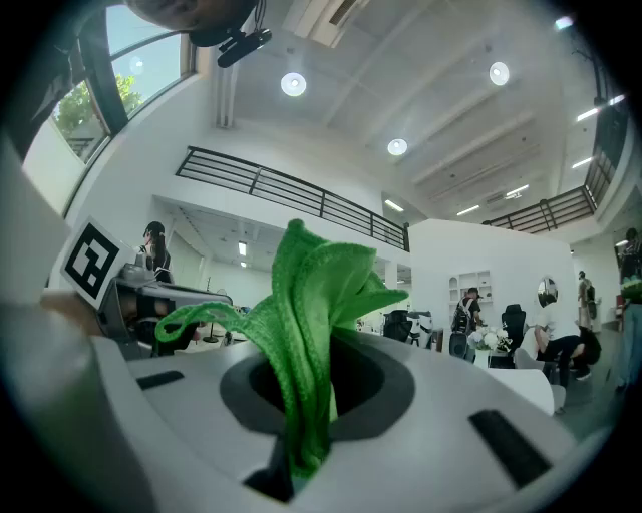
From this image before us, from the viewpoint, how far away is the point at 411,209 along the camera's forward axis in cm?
540.9

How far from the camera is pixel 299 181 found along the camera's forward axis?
305.0 cm

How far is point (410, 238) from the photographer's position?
4.150 m

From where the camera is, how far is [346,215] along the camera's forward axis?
3541 mm

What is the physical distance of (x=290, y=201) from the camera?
9.775 feet

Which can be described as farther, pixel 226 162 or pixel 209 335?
pixel 209 335

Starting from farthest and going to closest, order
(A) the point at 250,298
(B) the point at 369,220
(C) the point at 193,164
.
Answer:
(A) the point at 250,298, (B) the point at 369,220, (C) the point at 193,164

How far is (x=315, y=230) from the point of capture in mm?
2814

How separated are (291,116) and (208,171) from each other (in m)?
2.797

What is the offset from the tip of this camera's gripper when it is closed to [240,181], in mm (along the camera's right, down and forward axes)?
(-1541, -1431, 2443)

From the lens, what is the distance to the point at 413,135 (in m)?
3.474

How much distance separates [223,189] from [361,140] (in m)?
4.306

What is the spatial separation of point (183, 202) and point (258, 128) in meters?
2.522

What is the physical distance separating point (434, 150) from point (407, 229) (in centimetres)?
291.9

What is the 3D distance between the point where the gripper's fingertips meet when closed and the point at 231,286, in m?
7.198

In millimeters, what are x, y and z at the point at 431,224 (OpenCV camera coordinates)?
(3046, -778, 3560)

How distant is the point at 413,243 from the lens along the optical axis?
4.006 metres

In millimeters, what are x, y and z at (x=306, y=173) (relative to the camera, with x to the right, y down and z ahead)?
(-342, -1917, 3381)

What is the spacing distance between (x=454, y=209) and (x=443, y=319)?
19.830 feet

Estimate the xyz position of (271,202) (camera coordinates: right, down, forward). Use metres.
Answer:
(-0.868, -0.889, 2.515)

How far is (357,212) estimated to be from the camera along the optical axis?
3647 millimetres

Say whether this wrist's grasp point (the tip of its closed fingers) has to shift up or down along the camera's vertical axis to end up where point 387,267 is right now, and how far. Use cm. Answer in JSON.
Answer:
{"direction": "down", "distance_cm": 30.3}

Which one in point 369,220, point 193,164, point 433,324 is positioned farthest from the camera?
point 369,220

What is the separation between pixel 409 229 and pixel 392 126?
317.8 cm

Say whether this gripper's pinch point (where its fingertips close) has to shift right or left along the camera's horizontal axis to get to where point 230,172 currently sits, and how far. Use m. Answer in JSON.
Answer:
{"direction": "left", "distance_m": 1.716}

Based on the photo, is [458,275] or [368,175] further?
[368,175]

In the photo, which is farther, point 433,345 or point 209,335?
point 209,335
